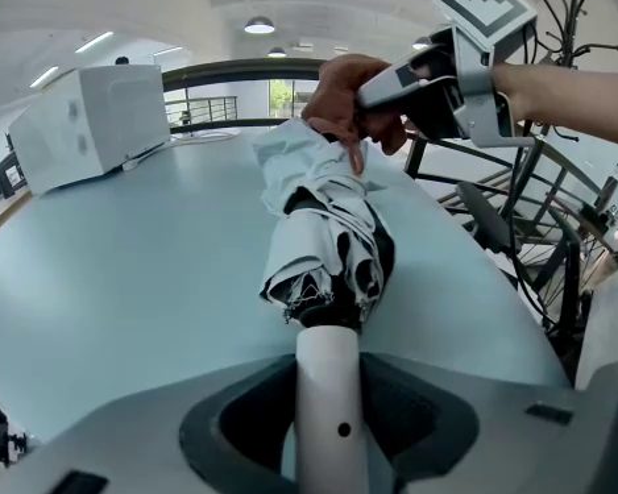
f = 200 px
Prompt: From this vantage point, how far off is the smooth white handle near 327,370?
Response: 82 mm.

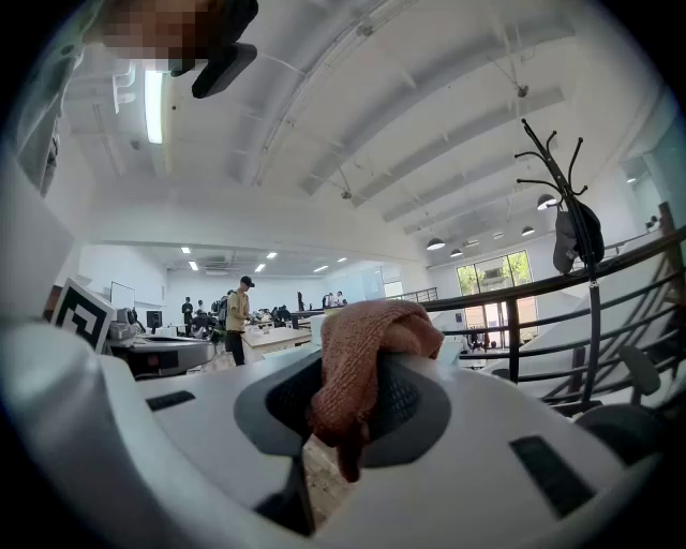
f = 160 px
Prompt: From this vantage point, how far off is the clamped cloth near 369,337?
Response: 78 mm.

